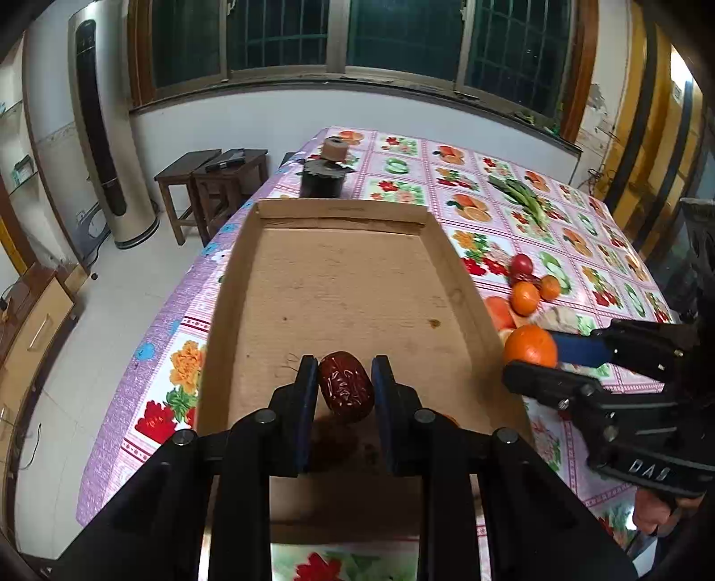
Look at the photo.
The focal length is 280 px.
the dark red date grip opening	2.1 centimetres
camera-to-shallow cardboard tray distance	25.6 centimetres
